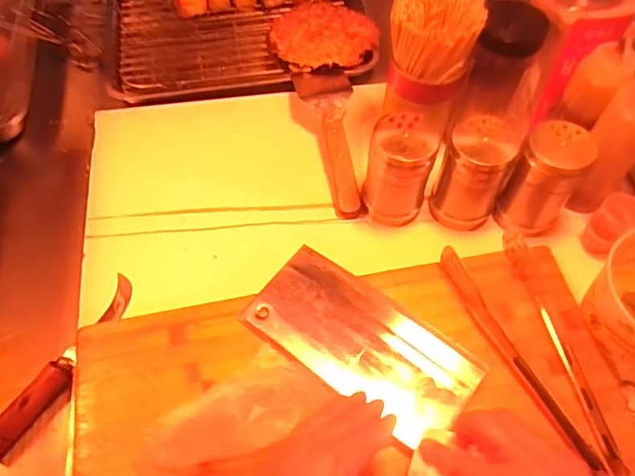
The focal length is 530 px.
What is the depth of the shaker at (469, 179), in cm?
51.7
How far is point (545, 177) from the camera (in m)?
0.480
